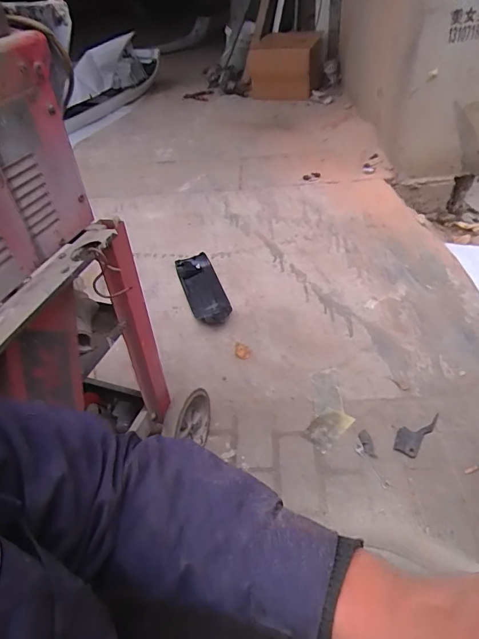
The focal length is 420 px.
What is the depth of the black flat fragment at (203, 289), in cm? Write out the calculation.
Opposite edges: (189, 257), (218, 325)
Actual size: about 24.1 cm
Size in the image = sqrt((218 - 189)^2 + (325 - 257)^2) = 74 px
Distance = focal length * actual size / size in the image = 420 * 24.1 / 74 = 136.8 cm
